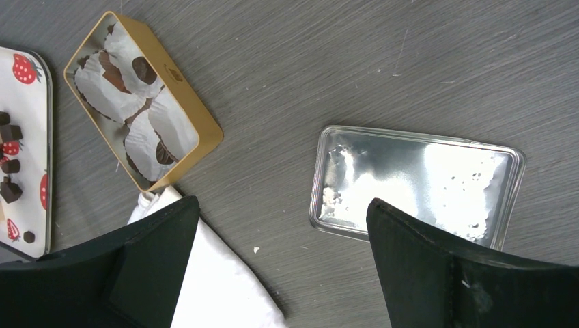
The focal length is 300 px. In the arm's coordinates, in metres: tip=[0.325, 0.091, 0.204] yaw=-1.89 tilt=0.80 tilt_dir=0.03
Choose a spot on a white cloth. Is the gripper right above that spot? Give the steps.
White cloth: pixel (226, 301)
Going straight down, the gripper lands at: (340, 161)
Offset right in the picture: about -0.142 m
Offset up in the picture: about -0.187 m
Picture right, in the arm's axes = (cos(yaw), sin(yaw)) = (cos(-1.89), sin(-1.89)) = (-0.314, -0.949)
Picture up, in the arm's axes = (-sin(yaw), cos(yaw)) = (0.949, -0.314)
Move = offset right * picture right + offset up * picture up = -0.142 * (-0.314, -0.949) + (-0.187) * (0.949, -0.314) = (-0.133, 0.193) m
Goal = tip + move = (0.325, 0.091) + (-0.133, 0.193) = (0.192, 0.284) m
Length of the move = sqrt((-0.133)^2 + 0.193^2) = 0.234 m
Lined up (within 0.02 m)? 0.234 >= 0.02, so no
